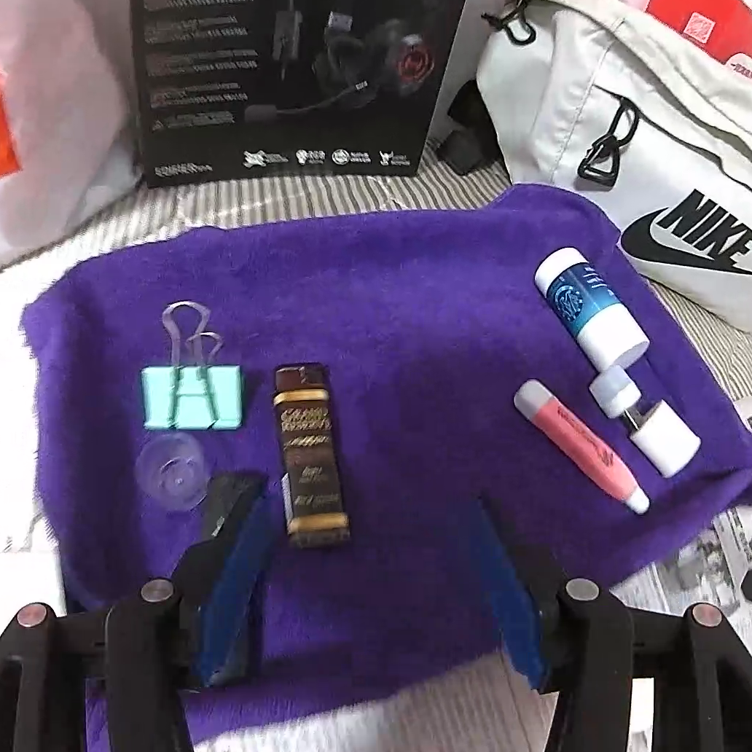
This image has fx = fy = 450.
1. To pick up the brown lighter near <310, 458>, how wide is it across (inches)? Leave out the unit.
0.9
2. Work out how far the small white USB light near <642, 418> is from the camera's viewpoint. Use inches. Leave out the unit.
8.0
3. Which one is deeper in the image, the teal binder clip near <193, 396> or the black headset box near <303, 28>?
black headset box
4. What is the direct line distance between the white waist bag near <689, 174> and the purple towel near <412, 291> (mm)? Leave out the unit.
227
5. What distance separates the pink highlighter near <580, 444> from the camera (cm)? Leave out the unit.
19.6
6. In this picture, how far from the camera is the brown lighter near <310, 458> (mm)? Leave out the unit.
175
